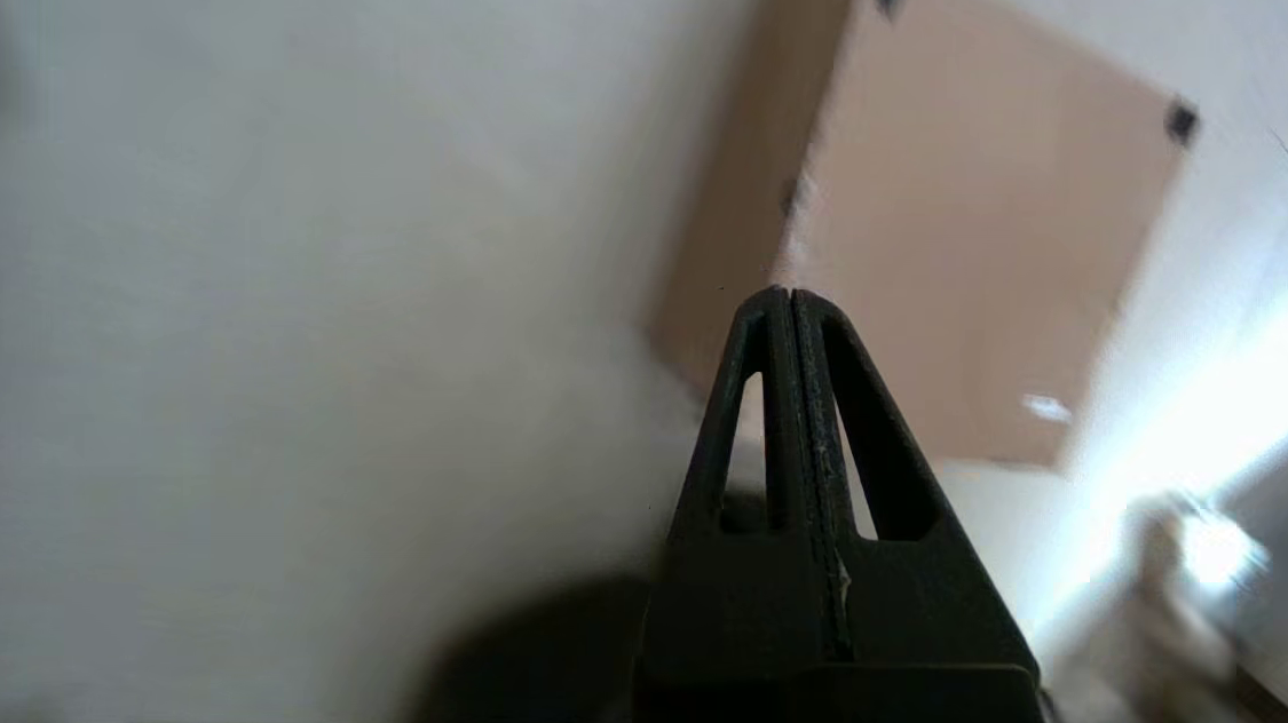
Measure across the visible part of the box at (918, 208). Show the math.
Physical size ≈ 33.9 cm
Endpoints: (719, 139), (1128, 281)
Size in pixels = √((1128 - 719)² + (281 - 139)²) = 433 px
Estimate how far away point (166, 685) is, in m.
0.557
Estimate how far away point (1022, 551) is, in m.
0.906
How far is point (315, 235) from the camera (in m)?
0.477
